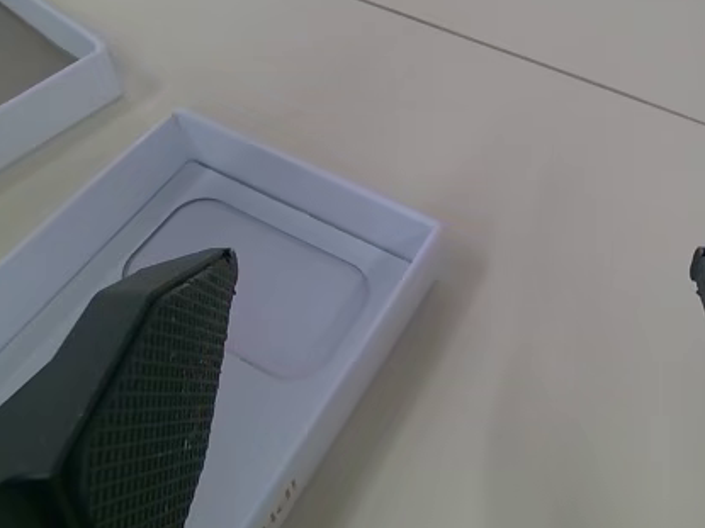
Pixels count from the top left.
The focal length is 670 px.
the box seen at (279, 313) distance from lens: 8.1 in
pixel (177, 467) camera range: 3.1 in
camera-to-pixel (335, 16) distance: 11.7 in
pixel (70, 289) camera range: 8.7 in
